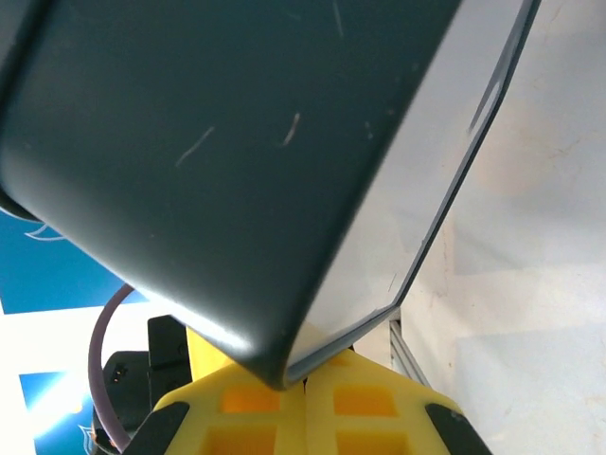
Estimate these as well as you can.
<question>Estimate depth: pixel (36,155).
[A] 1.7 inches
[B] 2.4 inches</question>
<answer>[B] 2.4 inches</answer>
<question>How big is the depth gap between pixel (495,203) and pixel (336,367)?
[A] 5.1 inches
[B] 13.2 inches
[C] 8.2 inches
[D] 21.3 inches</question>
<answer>[C] 8.2 inches</answer>
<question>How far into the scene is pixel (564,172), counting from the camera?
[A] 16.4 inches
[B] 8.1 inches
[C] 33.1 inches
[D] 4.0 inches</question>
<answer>[B] 8.1 inches</answer>
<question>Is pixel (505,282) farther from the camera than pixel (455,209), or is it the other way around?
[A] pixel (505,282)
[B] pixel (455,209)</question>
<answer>[B] pixel (455,209)</answer>
